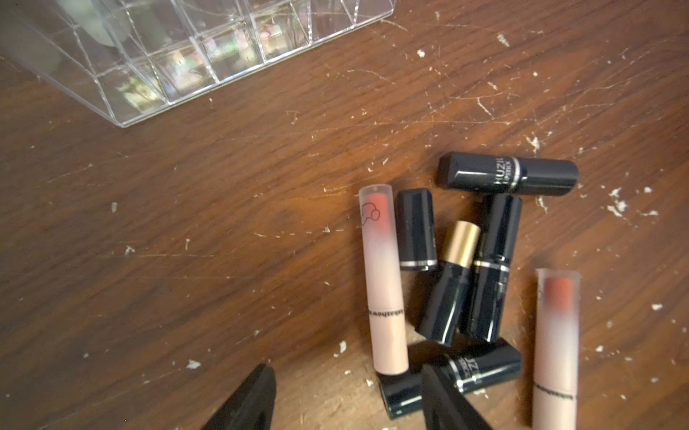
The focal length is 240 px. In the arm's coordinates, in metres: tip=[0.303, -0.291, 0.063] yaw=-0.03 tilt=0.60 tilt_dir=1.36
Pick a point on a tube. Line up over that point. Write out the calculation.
Tube: pixel (381, 257)
Where the gripper would land: (336, 337)
Gap right in the image ~ 0.023 m
Gap up in the image ~ 0.042 m
Image right, in the arm's axes = (cos(yaw), sin(yaw)) = (cos(-0.03), sin(-0.03)) = (1.000, -0.030)
Image up, in the arm's axes = (-sin(yaw), cos(yaw)) = (0.030, 1.000)
Move = gap right * image right + gap up * image up = 0.023 * (1.000, -0.030) + 0.042 * (0.030, 1.000) = (0.024, 0.041) m
Goal = tip + move = (0.303, -0.291) + (0.024, 0.041) = (0.327, -0.250) m
Length of the move = sqrt(0.024**2 + 0.041**2) = 0.048 m
Lined up before moving (within 0.02 m)? 0.048 >= 0.02, so no
